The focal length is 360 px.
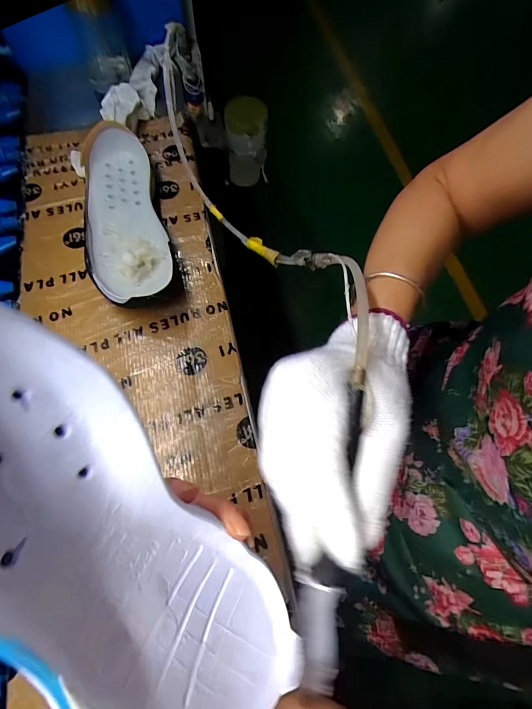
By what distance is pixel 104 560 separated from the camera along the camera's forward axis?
0.487ft

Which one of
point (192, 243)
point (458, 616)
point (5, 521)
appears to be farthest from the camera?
point (192, 243)

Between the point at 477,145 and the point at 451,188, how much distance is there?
3.5 centimetres

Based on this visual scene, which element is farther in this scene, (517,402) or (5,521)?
(517,402)

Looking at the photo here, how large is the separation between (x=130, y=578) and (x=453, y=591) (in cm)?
28.1

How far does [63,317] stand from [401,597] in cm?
45.7

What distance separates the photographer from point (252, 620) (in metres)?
0.212

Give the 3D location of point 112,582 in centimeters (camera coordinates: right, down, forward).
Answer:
(-6.4, 9.5, 15.2)

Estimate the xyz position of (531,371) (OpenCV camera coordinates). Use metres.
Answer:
(0.143, 0.009, 0.196)

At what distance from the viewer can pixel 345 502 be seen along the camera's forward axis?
0.168 meters

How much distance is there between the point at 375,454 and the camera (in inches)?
7.47

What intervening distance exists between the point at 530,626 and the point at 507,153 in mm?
357

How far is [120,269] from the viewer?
1.362 feet

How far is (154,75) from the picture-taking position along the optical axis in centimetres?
55.8

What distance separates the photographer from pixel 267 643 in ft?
0.692

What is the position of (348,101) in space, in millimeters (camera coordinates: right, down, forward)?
(425, -1312, 1878)

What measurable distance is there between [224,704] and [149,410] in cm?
24.7

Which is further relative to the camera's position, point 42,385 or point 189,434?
point 189,434

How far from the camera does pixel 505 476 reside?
0.215 metres

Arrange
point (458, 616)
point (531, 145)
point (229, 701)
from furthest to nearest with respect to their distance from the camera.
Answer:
point (458, 616) → point (531, 145) → point (229, 701)

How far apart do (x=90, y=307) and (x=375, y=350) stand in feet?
1.104

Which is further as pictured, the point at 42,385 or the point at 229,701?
the point at 229,701

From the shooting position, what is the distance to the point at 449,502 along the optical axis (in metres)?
0.306
